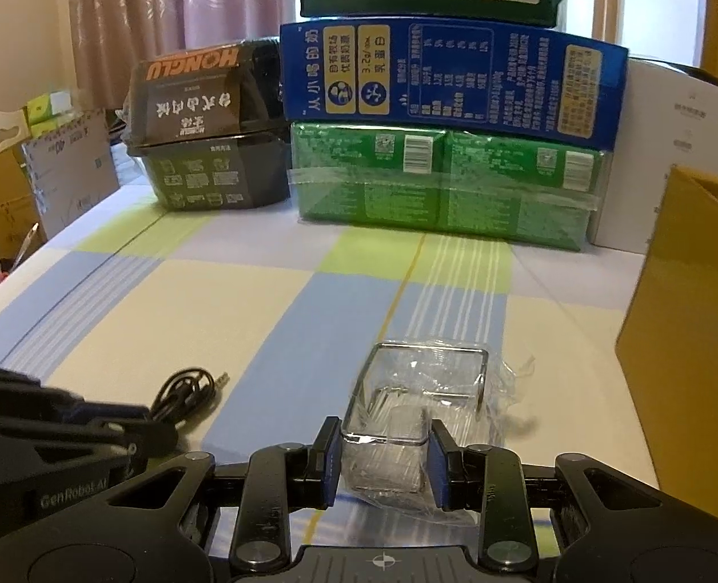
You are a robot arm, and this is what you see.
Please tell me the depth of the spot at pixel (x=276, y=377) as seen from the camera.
24.0 cm

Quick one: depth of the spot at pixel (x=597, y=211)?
33.1 cm

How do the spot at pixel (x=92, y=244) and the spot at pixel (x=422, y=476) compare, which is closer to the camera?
The spot at pixel (x=422, y=476)

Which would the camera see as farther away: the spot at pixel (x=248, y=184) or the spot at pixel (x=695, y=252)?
The spot at pixel (x=248, y=184)

